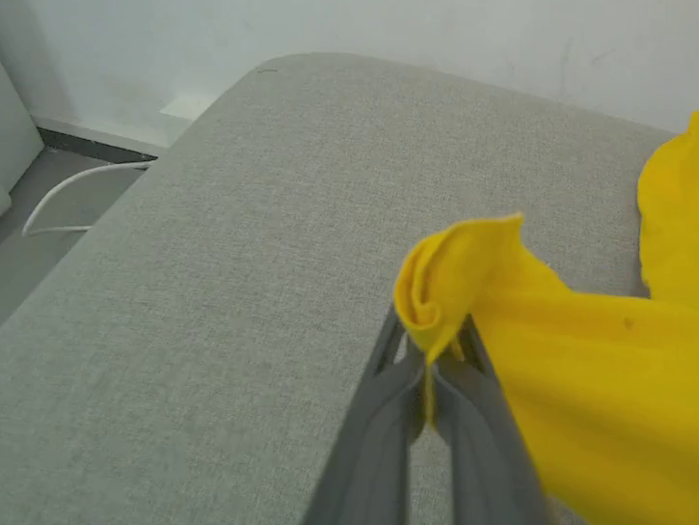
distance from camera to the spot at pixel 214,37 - 65 cm
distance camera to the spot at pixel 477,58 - 54 cm
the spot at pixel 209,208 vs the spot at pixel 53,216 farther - The spot at pixel 53,216
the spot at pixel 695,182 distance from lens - 29 cm
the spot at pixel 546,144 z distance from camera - 35 cm
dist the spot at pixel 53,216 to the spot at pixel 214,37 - 42 cm
